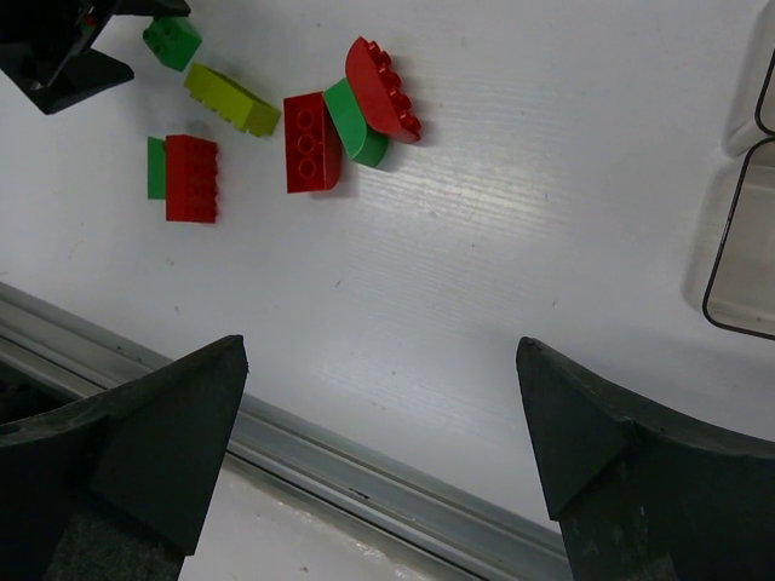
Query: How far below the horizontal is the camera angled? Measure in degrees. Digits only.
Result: 65
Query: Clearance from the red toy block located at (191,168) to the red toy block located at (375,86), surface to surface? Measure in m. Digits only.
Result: 0.13
